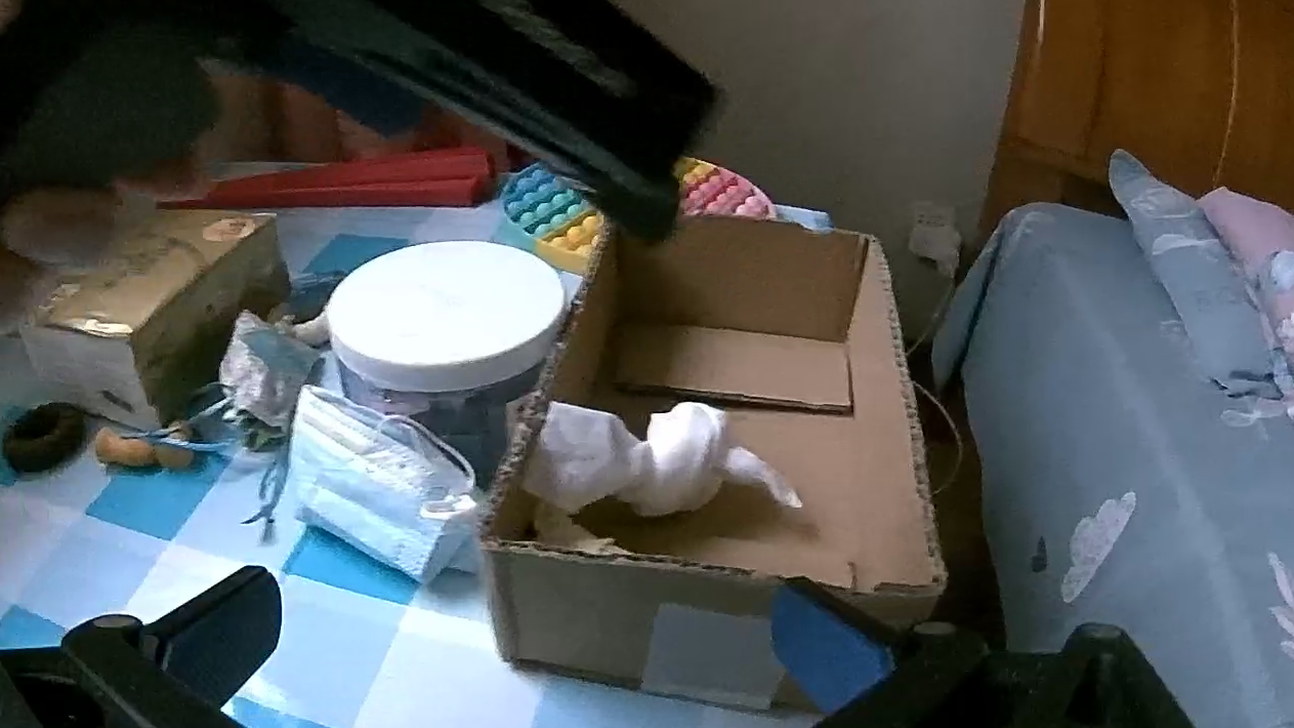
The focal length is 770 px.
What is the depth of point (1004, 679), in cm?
8.3
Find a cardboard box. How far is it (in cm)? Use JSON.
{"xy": [768, 321], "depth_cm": 38.3}
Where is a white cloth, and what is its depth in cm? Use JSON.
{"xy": [586, 455], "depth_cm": 25.2}
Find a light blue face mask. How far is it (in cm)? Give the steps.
Pixel: (370, 478)
Endpoints: (346, 541), (408, 420)
Size in the image = sqrt((408 - 346)**2 + (541 - 420)**2) = 136 px
Physical size ~ 5.0 cm
Distance = focal length * physical size / size in the image = 770 * 5.0 / 136 = 28.3 cm
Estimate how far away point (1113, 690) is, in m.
0.074
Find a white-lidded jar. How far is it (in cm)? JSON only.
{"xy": [444, 334], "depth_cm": 28.1}
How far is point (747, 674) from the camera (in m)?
0.216
